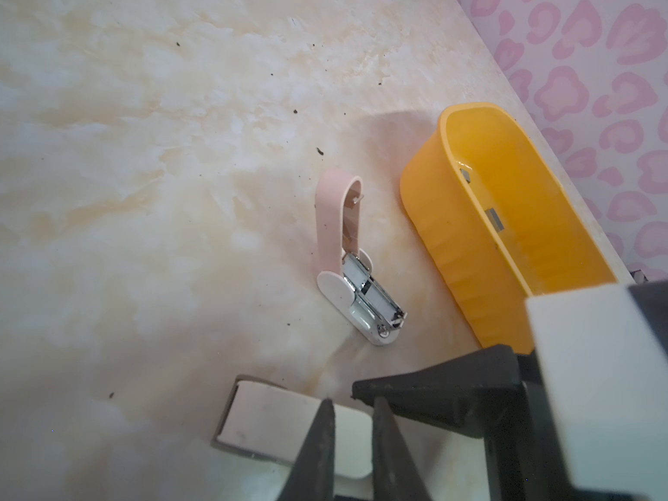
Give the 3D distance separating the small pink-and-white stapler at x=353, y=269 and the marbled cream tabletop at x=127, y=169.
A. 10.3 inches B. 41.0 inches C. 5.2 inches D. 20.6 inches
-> C. 5.2 inches
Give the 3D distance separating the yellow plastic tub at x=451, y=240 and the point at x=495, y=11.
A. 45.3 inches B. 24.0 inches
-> B. 24.0 inches
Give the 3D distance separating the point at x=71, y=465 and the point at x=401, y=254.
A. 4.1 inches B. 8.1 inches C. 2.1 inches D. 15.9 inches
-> B. 8.1 inches
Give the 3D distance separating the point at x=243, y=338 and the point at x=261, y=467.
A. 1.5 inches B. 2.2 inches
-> B. 2.2 inches
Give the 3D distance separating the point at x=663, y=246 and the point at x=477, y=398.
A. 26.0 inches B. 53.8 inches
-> A. 26.0 inches
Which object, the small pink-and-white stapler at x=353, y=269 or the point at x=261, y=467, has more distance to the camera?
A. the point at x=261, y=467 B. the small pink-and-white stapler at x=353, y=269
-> B. the small pink-and-white stapler at x=353, y=269
